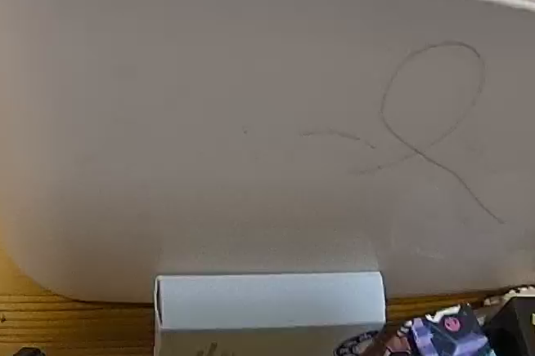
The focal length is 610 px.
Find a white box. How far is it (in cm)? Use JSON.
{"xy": [231, 322], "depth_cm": 14.4}
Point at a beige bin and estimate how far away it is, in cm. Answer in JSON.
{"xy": [245, 24], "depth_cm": 9.1}
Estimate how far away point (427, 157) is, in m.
0.12
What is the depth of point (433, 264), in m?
0.16
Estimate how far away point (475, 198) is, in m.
0.13
